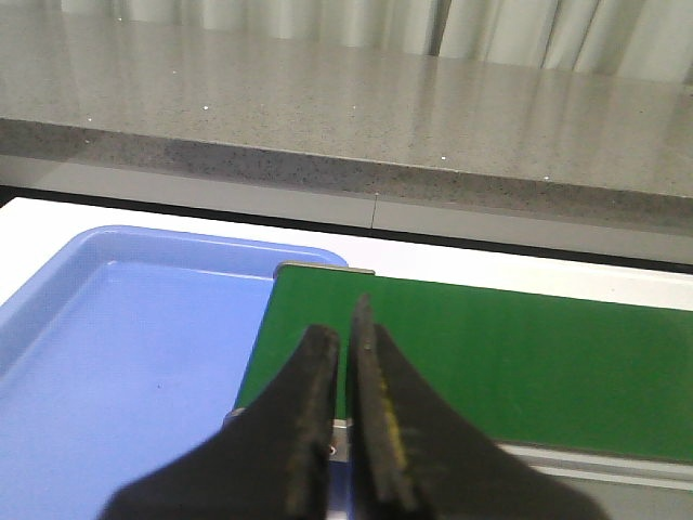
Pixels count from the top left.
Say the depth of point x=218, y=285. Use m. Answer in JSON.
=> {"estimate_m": 0.504}
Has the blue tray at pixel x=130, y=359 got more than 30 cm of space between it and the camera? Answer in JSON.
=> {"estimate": true}
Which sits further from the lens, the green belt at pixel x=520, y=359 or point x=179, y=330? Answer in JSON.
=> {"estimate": "point x=179, y=330"}
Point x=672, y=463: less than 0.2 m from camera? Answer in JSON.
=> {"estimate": false}
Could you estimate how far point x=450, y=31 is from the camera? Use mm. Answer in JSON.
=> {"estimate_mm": 1060}
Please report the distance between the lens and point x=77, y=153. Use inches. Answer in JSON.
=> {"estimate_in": 23.1}
